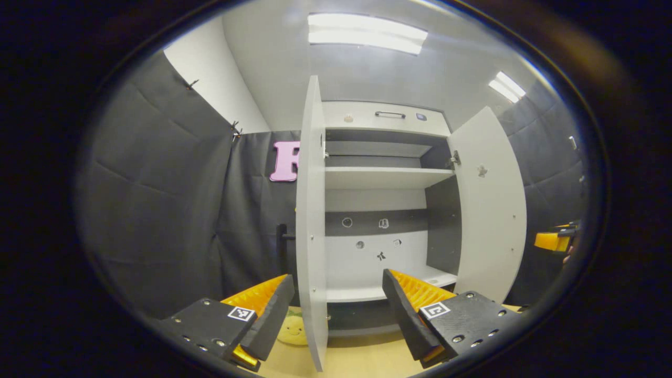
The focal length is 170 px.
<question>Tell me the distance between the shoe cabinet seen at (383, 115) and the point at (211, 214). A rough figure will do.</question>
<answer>108 centimeters</answer>
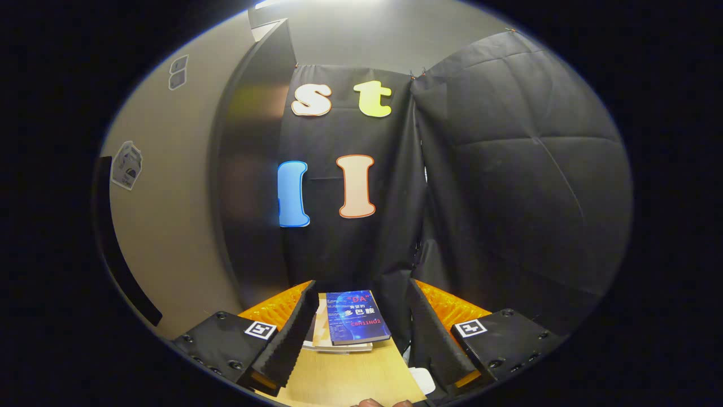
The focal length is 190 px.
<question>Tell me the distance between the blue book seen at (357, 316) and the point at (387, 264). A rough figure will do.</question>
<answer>42 centimeters</answer>
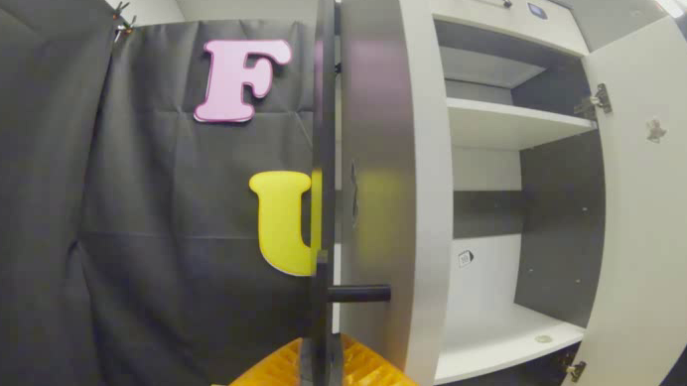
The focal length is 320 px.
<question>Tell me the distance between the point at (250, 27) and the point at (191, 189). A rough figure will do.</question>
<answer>66 centimeters</answer>
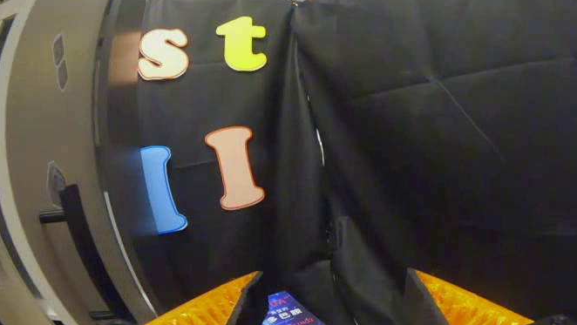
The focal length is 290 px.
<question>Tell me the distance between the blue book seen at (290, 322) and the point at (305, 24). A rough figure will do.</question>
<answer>118 centimeters</answer>
